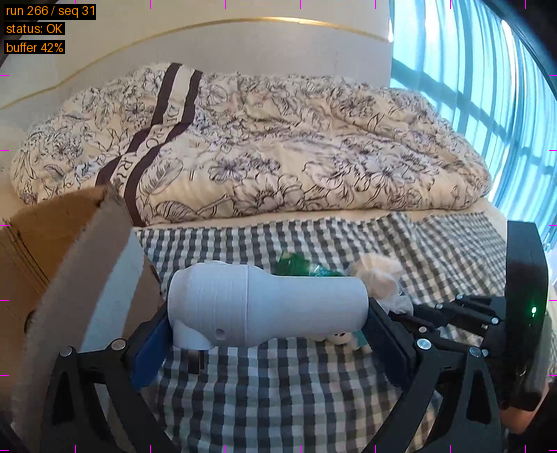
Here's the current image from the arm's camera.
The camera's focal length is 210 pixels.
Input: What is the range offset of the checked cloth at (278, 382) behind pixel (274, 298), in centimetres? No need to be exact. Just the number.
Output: 6
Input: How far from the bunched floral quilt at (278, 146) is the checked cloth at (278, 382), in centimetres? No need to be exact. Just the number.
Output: 37
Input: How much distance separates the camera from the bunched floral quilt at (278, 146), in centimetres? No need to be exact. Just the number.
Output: 38
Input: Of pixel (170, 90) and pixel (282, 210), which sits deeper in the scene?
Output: pixel (170, 90)
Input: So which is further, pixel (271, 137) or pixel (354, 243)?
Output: pixel (271, 137)
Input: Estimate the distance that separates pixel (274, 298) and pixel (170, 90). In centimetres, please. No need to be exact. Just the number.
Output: 69
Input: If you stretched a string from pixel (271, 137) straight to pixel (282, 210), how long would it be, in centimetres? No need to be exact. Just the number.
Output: 20
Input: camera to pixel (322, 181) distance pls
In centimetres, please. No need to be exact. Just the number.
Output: 33
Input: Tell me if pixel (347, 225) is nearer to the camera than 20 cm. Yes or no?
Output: no
